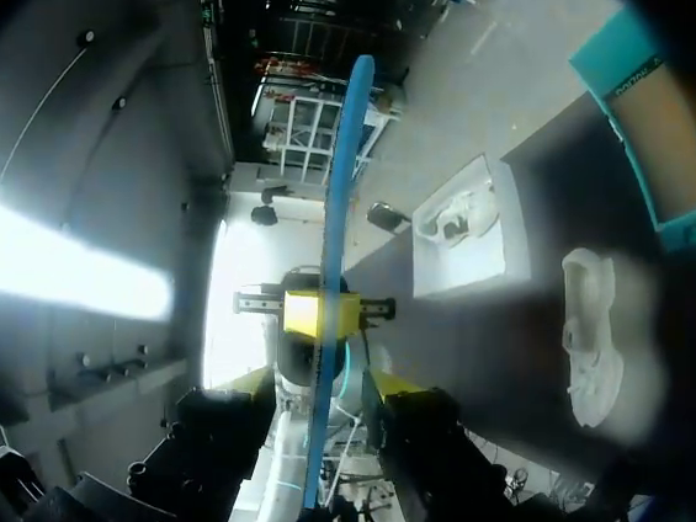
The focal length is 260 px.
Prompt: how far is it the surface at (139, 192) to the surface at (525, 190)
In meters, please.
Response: 3.75 m

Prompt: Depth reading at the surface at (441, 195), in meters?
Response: 0.69 m

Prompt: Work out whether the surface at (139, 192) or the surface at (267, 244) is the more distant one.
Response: The surface at (267, 244)

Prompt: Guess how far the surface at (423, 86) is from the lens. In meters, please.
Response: 2.51 m

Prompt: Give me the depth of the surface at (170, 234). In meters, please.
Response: 3.69 m

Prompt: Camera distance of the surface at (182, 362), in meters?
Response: 3.75 m

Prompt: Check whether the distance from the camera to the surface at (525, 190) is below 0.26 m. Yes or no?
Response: No

